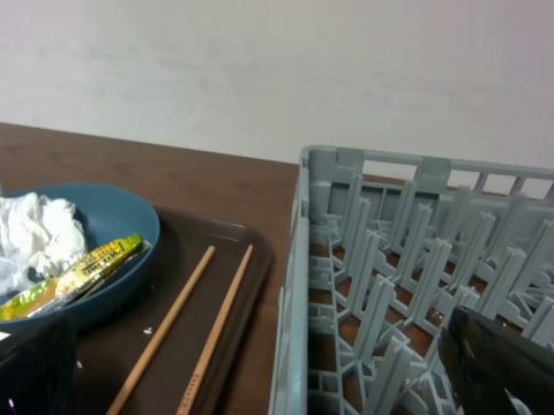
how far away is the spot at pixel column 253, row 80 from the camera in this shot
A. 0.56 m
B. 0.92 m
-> A
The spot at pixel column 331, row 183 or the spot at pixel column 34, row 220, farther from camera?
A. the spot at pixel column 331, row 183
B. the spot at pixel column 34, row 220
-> A
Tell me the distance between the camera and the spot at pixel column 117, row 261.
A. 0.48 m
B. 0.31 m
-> B
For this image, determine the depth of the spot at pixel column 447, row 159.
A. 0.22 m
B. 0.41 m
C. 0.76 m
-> B
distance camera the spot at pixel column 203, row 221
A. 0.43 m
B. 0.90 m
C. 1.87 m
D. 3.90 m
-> A
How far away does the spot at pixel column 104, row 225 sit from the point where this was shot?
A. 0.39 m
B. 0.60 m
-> A
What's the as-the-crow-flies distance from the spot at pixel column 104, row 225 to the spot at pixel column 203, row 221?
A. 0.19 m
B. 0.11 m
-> B
